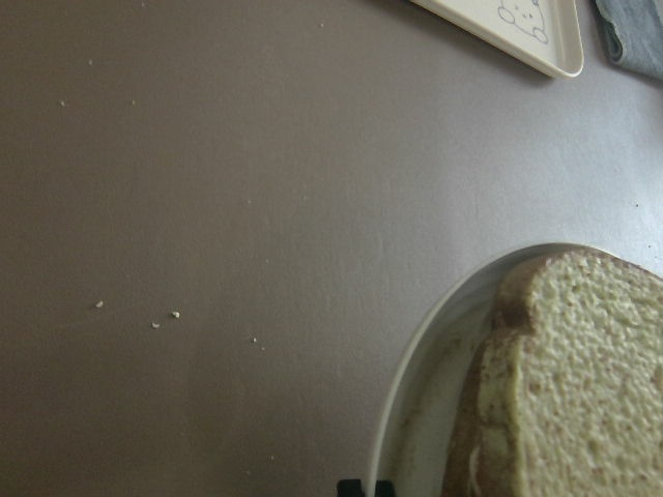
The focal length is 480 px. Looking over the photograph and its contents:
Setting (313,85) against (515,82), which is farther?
(515,82)

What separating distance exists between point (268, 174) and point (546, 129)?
9.59 inches

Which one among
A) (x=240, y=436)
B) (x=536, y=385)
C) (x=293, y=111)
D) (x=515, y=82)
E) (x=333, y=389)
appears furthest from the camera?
(x=515, y=82)

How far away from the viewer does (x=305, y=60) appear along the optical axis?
256 mm

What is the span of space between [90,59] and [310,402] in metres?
0.17

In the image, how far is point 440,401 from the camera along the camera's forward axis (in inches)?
7.37

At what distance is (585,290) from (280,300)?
12.3cm

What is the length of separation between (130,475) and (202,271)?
8.0 centimetres

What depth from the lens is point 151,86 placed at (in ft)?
0.68

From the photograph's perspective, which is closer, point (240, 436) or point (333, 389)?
point (240, 436)

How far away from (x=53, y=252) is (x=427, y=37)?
0.26m

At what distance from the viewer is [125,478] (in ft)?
0.56

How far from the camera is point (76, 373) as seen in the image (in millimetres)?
170

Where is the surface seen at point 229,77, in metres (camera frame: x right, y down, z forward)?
(-0.049, -0.083, 0.229)

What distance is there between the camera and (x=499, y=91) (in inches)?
13.58

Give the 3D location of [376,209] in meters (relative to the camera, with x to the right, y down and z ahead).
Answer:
(0.024, -0.022, 0.259)

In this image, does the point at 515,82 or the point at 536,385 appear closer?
the point at 536,385

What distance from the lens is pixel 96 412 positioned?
0.17 m

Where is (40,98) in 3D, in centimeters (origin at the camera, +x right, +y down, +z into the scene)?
(-11.1, -5.8, 18.3)

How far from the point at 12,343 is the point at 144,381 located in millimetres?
45

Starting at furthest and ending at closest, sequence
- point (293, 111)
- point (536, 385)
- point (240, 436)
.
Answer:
point (293, 111) → point (240, 436) → point (536, 385)

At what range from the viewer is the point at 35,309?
6.59 inches

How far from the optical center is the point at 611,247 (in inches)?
14.87
